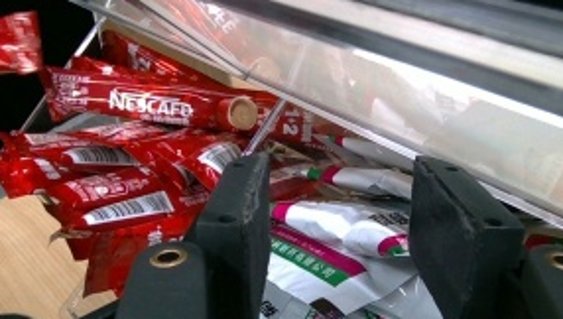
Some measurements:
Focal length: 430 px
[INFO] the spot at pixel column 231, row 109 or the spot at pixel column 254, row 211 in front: The spot at pixel column 254, row 211.
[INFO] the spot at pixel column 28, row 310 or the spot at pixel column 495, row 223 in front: The spot at pixel column 495, row 223.
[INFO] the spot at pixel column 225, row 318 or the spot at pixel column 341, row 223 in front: The spot at pixel column 225, row 318.
